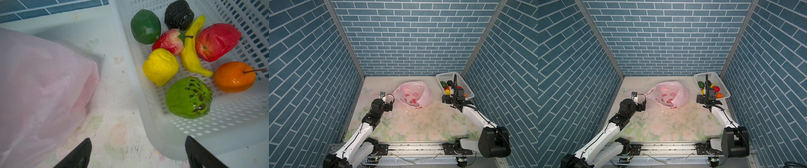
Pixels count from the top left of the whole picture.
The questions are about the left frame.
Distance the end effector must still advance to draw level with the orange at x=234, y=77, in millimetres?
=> About 106 mm along the axis.
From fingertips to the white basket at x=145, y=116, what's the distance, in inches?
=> About 1.2 in straight-line.
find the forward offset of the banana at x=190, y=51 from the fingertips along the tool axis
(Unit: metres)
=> 0.162 m along the approach axis.
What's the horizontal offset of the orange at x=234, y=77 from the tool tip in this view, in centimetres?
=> About 18.6 cm right.
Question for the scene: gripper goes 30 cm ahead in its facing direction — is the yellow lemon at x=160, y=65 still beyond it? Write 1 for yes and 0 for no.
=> 0
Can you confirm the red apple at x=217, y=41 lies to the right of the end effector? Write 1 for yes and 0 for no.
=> 1
